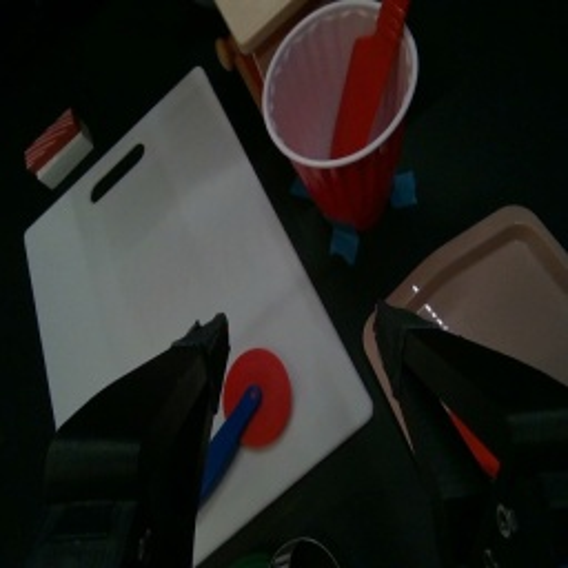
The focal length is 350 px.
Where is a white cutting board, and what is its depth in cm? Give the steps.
Pixel: (178, 245)
Endpoints: (48, 390), (299, 262)
Apparent size = sqrt((299 - 48)**2 + (390 - 262)**2) = 282 px
True size ~ 28.2 cm
Distance from the camera = focal length * true size / apparent size = 350 * 28.2 / 282 = 35.0 cm
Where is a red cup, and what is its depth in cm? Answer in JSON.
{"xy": [336, 100], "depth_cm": 28.0}
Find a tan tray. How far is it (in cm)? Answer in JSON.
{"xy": [500, 289], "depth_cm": 25.4}
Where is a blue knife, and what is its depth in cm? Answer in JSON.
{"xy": [225, 453], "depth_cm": 26.7}
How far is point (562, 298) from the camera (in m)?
0.241
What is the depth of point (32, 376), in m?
0.378
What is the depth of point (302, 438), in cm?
26.6
